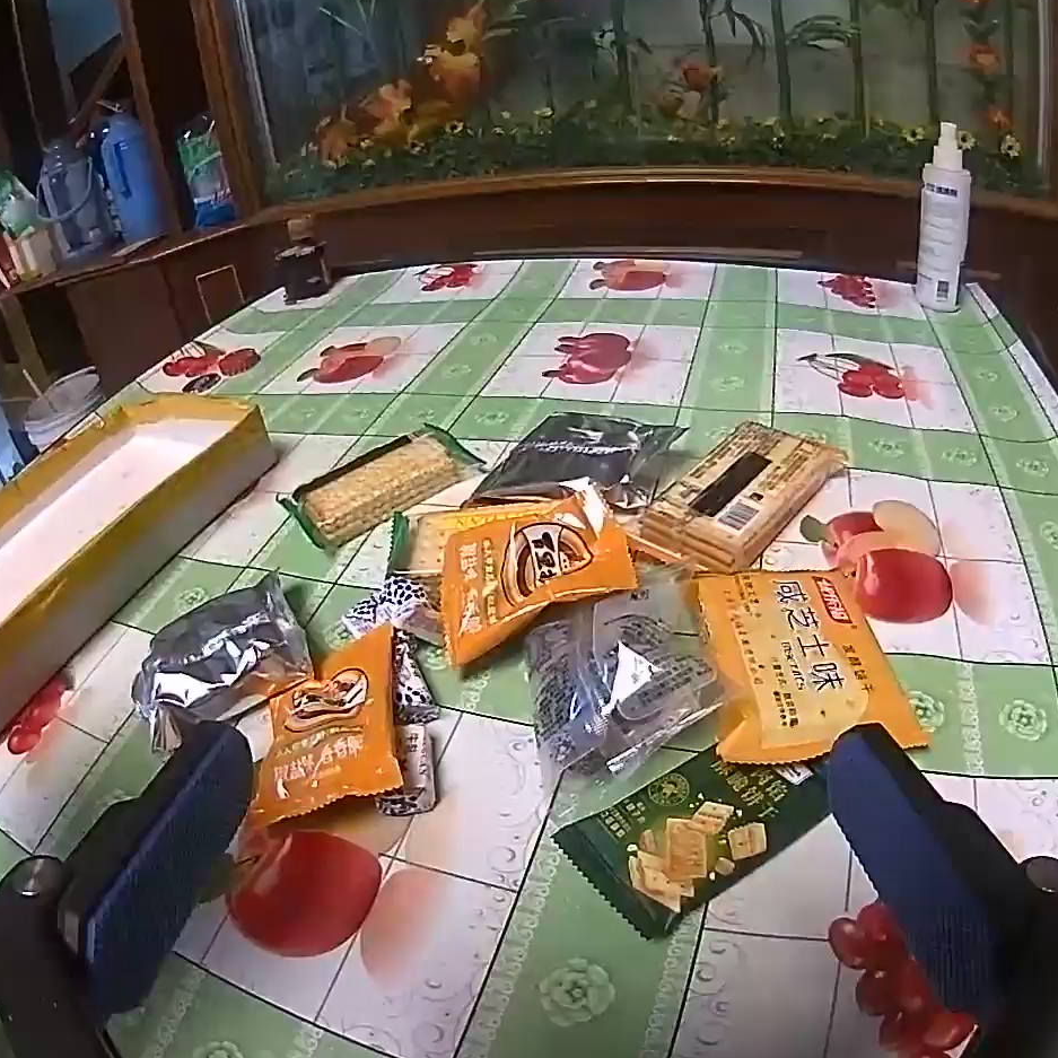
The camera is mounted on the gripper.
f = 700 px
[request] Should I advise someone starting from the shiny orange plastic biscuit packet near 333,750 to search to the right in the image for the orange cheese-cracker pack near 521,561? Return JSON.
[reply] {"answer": "yes"}
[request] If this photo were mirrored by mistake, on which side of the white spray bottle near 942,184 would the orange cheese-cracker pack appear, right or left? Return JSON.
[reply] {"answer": "right"}
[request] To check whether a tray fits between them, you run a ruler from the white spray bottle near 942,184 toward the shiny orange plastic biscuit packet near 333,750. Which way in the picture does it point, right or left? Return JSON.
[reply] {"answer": "left"}
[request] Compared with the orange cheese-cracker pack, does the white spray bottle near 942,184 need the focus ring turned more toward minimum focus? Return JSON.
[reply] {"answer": "no"}
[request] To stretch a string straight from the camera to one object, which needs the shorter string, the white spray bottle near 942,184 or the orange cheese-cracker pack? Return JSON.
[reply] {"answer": "the orange cheese-cracker pack"}
